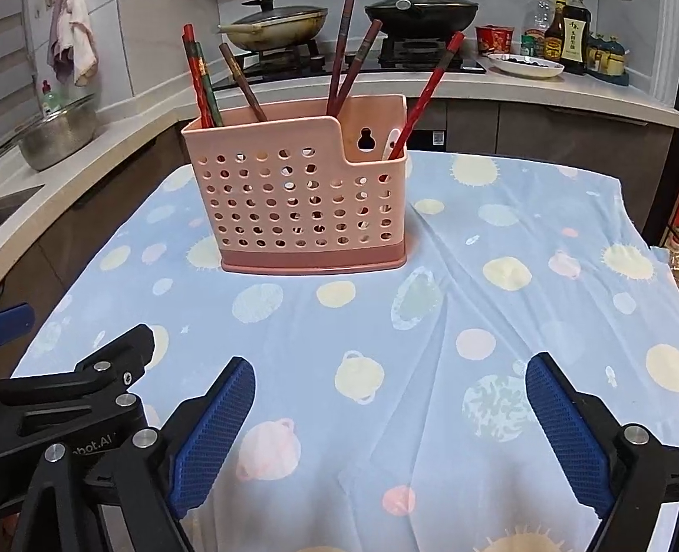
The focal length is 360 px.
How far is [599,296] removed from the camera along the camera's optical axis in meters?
0.268

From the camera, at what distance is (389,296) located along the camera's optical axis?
0.307 meters

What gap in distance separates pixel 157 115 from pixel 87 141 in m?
0.203

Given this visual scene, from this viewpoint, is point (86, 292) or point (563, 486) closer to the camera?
point (563, 486)

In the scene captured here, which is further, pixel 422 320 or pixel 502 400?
pixel 422 320

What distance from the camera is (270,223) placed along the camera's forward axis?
31.3 centimetres

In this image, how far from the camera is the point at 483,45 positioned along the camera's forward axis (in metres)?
0.939

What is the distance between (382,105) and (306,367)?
0.224 metres

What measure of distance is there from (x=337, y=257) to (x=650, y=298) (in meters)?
0.306

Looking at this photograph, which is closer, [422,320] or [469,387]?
[469,387]

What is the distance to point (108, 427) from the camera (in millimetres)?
88

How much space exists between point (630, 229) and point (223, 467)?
1.566 feet

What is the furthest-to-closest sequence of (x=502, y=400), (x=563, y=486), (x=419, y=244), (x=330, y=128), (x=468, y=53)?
(x=468, y=53) → (x=419, y=244) → (x=330, y=128) → (x=502, y=400) → (x=563, y=486)

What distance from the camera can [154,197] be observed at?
20.57 inches

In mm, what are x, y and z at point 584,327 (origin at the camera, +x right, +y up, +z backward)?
(198, -44, -248)

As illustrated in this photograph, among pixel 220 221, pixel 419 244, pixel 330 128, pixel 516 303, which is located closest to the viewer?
pixel 330 128

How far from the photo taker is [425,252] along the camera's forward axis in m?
0.344

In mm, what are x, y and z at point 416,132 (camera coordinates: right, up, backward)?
(170, 327, -778)

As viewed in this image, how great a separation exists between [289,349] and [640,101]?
964 millimetres

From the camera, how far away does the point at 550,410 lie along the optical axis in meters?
0.089

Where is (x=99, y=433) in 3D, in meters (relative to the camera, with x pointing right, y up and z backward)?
(-0.075, -0.048, -0.086)

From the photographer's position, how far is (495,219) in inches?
14.74

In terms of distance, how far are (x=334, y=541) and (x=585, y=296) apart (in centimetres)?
28.1
